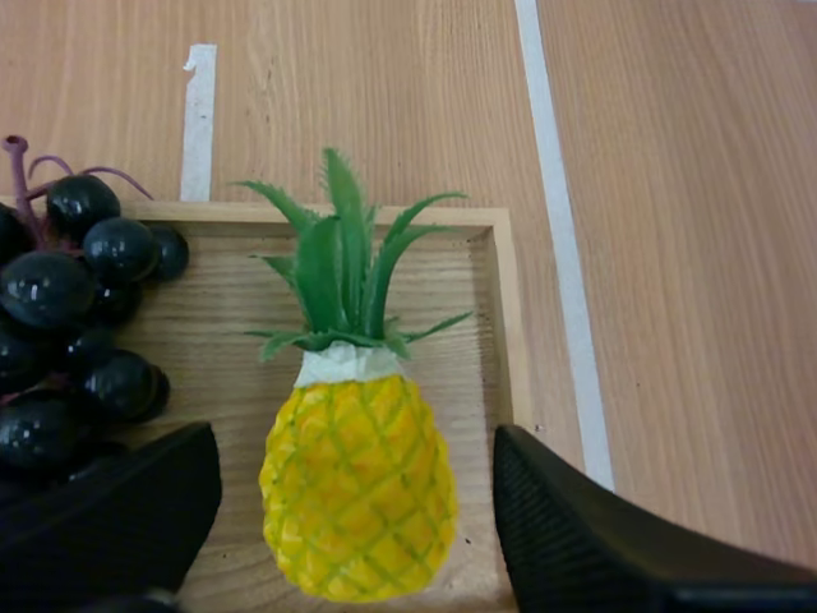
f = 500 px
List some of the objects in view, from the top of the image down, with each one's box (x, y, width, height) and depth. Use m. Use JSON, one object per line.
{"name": "black grape bunch", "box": [0, 135, 189, 376], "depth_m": 0.135}
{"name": "yellow toy pineapple", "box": [243, 149, 225, 454], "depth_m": 0.129}
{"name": "wooden tray", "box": [121, 202, 411, 411], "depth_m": 0.200}

